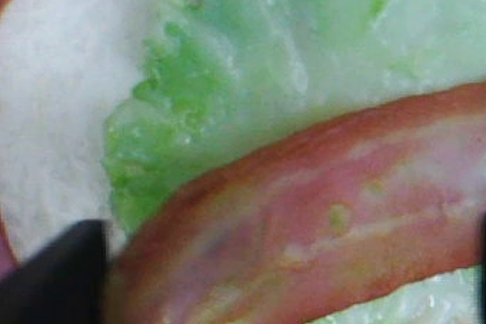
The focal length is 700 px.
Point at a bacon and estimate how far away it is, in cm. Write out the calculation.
Location: (368, 204)
Edge pixels: (296, 132), (371, 299)
Span in pixels = sqrt((371 - 296)^2 + (299 - 132)^2) = 183 px
Actual span: about 3.9 cm
Depth = focal length * actual span / span in pixels = 700 * 3.9 / 183 = 14.9 cm
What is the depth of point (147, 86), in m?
0.150
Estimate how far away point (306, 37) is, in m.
0.156
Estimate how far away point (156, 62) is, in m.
0.150
